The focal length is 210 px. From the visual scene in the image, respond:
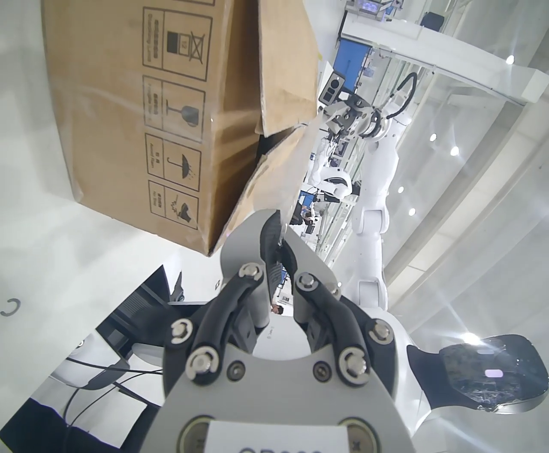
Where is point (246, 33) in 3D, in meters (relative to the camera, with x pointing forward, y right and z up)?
(0.124, -0.022, 0.123)

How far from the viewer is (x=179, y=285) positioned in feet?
3.433

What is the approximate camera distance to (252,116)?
18.4cm

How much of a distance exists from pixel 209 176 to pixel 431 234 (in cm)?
808.5

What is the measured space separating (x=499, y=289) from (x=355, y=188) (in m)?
6.155

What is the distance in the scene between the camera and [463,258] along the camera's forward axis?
19.775 ft

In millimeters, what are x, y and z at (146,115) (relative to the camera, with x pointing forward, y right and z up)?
(142, -97, 80)

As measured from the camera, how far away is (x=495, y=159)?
5119 millimetres

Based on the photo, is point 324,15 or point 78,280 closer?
point 78,280

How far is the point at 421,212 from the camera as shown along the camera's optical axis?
6.973 m

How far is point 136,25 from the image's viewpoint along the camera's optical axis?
11.5 cm

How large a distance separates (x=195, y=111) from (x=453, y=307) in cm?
834.4

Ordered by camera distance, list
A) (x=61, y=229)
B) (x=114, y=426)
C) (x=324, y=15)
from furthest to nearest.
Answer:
(x=324, y=15) → (x=114, y=426) → (x=61, y=229)

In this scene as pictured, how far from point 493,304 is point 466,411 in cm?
273.2

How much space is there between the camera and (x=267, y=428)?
0.052 m

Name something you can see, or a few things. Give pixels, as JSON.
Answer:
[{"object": "loose tape", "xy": [295, 171]}, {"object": "ring", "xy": [9, 307]}]

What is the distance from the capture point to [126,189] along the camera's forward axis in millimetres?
180

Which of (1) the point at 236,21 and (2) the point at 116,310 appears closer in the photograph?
(1) the point at 236,21
